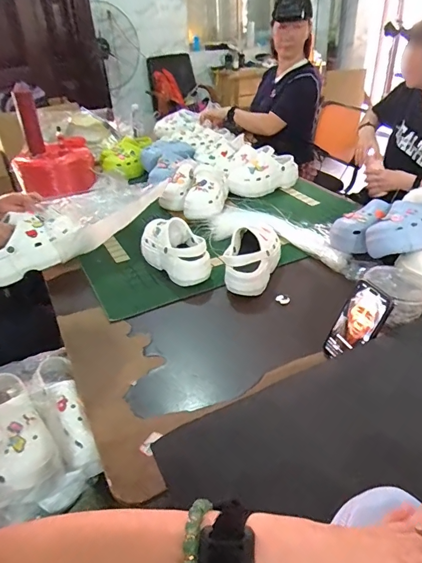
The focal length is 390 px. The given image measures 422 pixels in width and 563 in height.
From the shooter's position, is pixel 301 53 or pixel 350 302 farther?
pixel 301 53

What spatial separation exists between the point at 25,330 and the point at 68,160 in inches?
24.76

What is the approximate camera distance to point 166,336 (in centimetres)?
80.1

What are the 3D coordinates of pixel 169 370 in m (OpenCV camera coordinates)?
(-0.076, 0.164, 0.727)

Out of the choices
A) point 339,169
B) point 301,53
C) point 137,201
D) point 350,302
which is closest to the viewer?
point 350,302

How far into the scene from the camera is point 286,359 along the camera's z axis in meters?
0.73

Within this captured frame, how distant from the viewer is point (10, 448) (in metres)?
0.61

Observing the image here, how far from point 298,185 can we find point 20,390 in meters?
1.09

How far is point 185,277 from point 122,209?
253 mm

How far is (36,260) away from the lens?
35.20 inches

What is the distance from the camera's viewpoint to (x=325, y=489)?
0.46m

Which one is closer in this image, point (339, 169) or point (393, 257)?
point (393, 257)

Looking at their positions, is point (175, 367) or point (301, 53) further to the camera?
point (301, 53)

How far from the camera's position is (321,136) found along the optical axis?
7.289 feet

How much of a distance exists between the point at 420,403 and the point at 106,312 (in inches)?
23.54

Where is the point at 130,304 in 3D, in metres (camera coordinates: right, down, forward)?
(-0.179, 0.050, 0.872)

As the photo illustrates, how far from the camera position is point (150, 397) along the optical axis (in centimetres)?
66.9

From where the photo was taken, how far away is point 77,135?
157.3 cm

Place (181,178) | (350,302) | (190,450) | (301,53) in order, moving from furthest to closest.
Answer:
(301,53)
(181,178)
(350,302)
(190,450)

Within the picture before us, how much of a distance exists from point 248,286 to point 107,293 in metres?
0.32

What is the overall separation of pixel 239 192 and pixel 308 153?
785mm

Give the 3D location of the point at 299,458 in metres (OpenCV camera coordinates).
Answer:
(0.109, 0.217, 0.483)

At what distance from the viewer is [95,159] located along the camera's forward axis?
58.61 inches
